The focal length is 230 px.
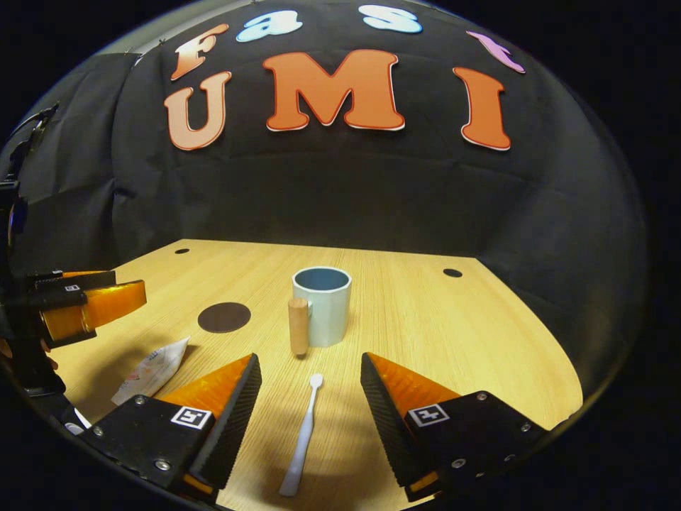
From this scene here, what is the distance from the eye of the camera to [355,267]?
53.5cm

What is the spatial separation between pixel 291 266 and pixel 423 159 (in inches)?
18.11

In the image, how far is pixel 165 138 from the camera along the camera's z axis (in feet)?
1.765

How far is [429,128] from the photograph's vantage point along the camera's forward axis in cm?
47.0

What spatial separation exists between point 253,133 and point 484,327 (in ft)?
2.452

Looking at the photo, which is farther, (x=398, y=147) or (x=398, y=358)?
(x=398, y=147)

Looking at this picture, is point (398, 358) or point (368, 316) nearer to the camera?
point (398, 358)

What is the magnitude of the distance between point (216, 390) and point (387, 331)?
0.258 meters

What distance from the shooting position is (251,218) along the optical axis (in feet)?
2.267

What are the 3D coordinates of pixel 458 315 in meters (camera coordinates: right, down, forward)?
(0.201, 0.109, 0.334)

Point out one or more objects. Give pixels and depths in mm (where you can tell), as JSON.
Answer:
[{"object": "cloth wall", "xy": [347, 191], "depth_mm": 607}, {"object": "dark coaster", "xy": [224, 316], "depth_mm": 306}, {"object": "toothbrush", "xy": [301, 440]}, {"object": "desktop", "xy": [455, 333], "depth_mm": 287}, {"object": "cup", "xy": [325, 301], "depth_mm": 242}]

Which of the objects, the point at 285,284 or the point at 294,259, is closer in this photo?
the point at 285,284

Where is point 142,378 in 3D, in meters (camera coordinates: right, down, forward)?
(-0.212, 0.157, 0.142)

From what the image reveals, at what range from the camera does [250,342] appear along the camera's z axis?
25.9cm

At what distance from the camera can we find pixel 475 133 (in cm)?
44.1

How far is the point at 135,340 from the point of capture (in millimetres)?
208

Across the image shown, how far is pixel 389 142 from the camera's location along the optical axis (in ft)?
1.683

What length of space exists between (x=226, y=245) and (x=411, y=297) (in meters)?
0.585
